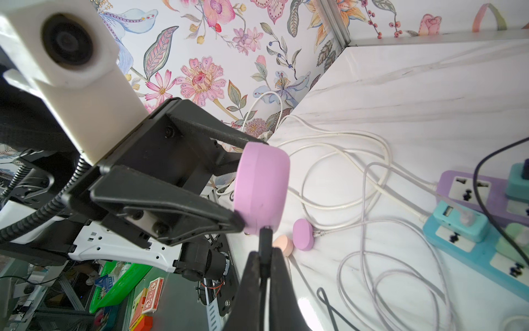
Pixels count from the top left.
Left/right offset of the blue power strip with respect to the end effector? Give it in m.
0.258 m right.
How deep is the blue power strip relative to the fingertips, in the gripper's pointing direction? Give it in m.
0.087 m.
